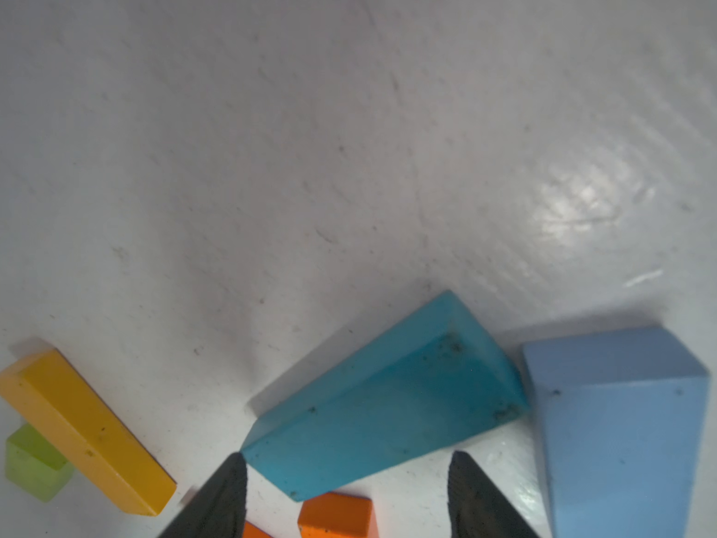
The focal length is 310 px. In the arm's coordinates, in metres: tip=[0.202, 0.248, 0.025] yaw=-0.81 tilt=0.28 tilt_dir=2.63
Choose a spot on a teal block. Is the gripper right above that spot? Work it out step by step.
Teal block: at (385, 394)
Where the gripper would land: (343, 451)
Gap right in the picture ≈ 0.010 m
Gap up in the picture ≈ 0.026 m
Picture right, in the arm's axes = (cos(yaw), sin(yaw)) = (cos(-0.81), sin(-0.81)) = (0.689, -0.724)
Picture up, in the arm's axes = (-sin(yaw), cos(yaw)) = (0.724, 0.689)
Move = gap right · picture right + gap up · picture up = 0.010 · (0.689, -0.724) + 0.026 · (0.724, 0.689) = (0.026, 0.011) m
New position = tip + move = (0.202, 0.248) + (0.026, 0.011) = (0.228, 0.259) m
Distance to move = √(0.026² + 0.011²) = 0.028 m
Lined up (within 0.02 m)? 0.028 ≥ 0.02, so no
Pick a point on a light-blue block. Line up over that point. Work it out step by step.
Light-blue block: at (620, 428)
Where the gripper would land: (343, 451)
Gap right in the picture ≈ 0.060 m
Gap up in the picture ≈ 0.033 m
Picture right, in the arm's axes = (cos(yaw), sin(yaw)) = (cos(-0.81), sin(-0.81)) = (0.689, -0.724)
Picture up, in the arm's axes = (-sin(yaw), cos(yaw)) = (0.724, 0.689)
Move = gap right · picture right + gap up · picture up = 0.060 · (0.689, -0.724) + 0.033 · (0.724, 0.689) = (0.065, -0.021) m
New position = tip + move = (0.202, 0.248) + (0.065, -0.021) = (0.267, 0.227) m
Distance to move = √(0.065² + (-0.021)²) = 0.068 m
Lined up before moving (within 0.02 m)? 0.068 ≥ 0.02, so no
